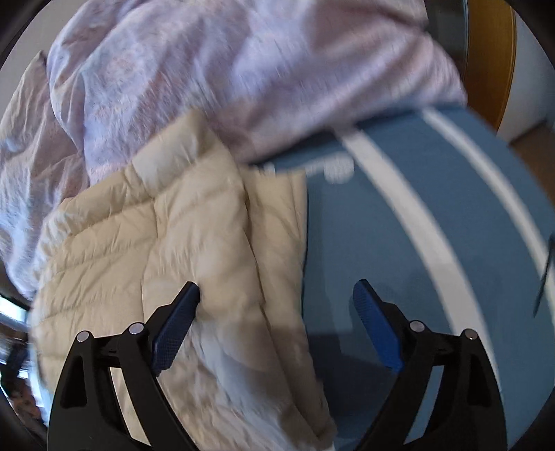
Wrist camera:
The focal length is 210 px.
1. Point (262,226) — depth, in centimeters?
14.8
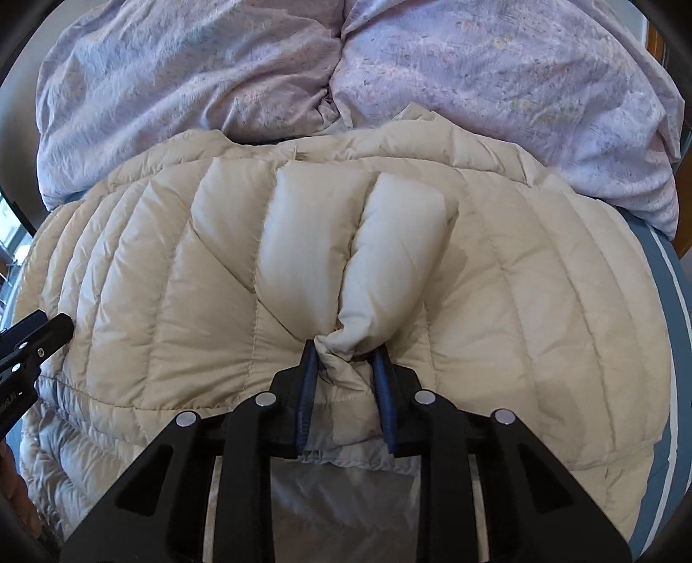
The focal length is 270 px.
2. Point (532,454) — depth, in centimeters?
4.8
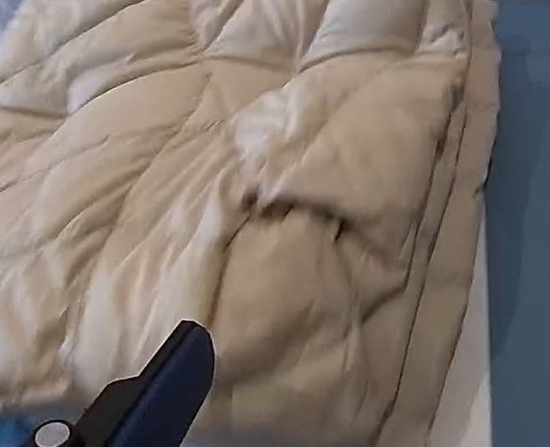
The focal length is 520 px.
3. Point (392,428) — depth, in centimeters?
14.9
